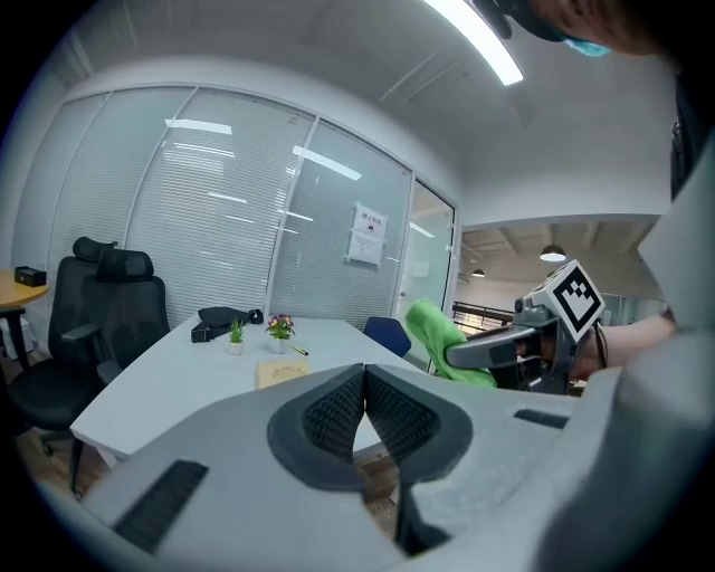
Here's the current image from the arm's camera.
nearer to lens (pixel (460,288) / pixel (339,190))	pixel (339,190)
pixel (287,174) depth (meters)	1.01
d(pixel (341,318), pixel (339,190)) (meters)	1.03
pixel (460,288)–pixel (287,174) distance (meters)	3.61
